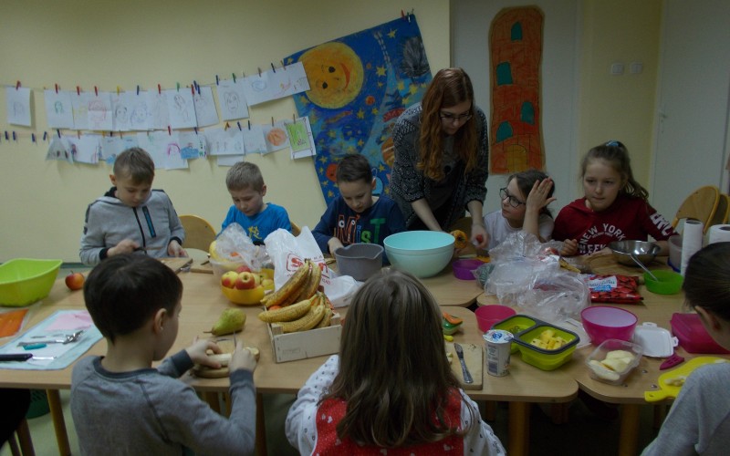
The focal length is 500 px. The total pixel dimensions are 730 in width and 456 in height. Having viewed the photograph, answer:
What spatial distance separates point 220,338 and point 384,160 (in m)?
2.53

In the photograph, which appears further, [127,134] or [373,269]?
[127,134]

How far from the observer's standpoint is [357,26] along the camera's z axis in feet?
11.8

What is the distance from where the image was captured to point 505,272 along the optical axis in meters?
1.74

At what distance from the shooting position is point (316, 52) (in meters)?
3.66

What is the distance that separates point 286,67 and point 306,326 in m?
2.82

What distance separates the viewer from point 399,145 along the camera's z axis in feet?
7.43

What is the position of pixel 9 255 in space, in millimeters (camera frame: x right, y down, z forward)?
(-3191, 250, 4453)

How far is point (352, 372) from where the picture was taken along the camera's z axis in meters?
0.98

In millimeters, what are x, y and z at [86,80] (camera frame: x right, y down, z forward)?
(-2220, -1174, 3951)

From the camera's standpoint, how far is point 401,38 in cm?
352

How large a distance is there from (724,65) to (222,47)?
3.28 metres

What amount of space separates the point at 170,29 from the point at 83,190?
1.55 metres

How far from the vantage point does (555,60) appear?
3730mm

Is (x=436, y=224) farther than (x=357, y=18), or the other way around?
(x=357, y=18)

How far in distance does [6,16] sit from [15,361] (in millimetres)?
3743

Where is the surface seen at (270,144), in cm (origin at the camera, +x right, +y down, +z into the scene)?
(-74, -66, 390)

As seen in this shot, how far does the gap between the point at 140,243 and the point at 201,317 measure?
93cm

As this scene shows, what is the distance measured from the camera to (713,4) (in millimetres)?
2865

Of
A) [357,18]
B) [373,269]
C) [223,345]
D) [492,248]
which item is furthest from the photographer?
[357,18]

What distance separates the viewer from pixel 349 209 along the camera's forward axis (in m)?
2.31

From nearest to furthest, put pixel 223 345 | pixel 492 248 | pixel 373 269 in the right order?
pixel 223 345
pixel 373 269
pixel 492 248
